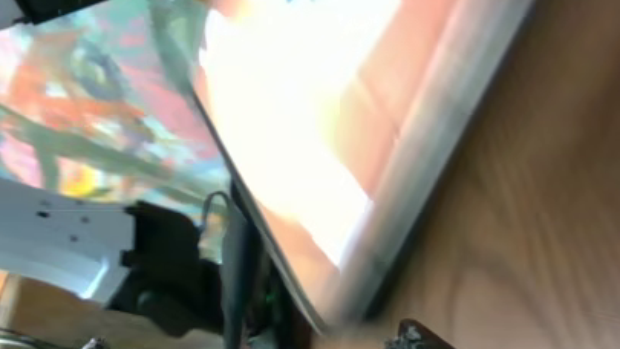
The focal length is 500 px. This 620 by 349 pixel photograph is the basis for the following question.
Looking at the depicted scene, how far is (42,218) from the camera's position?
0.321 m

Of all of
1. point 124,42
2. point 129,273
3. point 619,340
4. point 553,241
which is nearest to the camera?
point 619,340

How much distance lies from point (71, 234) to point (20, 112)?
0.810 meters

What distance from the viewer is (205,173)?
1.183 metres

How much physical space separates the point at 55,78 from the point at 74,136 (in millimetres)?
162

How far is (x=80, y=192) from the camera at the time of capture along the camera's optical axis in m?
1.184

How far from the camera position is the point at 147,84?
3.197 feet

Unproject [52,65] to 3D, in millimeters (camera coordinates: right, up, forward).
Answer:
(-498, 214, 909)

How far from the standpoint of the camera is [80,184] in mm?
1167

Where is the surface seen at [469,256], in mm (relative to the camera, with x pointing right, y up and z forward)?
(106, -56, 352)

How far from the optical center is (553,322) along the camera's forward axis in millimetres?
296

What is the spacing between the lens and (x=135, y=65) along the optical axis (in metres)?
0.936

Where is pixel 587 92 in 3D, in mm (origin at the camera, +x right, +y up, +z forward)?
(171, 51, 339)

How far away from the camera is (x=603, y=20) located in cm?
35.2

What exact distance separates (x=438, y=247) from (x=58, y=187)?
42.13 inches

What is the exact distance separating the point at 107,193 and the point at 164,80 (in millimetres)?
396

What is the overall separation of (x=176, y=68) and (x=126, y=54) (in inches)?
3.90

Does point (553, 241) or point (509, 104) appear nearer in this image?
point (553, 241)

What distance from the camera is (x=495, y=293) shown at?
1.075ft

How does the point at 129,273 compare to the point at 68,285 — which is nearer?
the point at 68,285

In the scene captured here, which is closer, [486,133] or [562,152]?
[562,152]

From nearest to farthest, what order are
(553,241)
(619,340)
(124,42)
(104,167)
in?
(619,340)
(553,241)
(124,42)
(104,167)

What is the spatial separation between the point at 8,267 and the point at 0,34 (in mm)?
718
